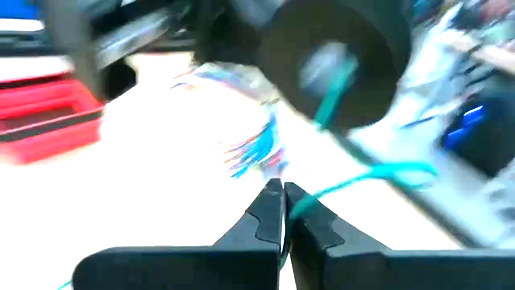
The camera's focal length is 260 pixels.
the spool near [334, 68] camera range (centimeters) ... 11.7
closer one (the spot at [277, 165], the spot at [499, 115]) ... spot at [277, 165]
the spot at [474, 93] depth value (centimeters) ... 196.9
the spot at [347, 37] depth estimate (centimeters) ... 10.7
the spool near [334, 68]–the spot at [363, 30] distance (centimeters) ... 2.0
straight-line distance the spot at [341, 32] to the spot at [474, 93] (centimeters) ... 248.7
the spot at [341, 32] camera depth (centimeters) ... 10.7
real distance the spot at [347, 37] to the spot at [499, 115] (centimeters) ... 238.7
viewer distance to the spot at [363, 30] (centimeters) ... 10.1
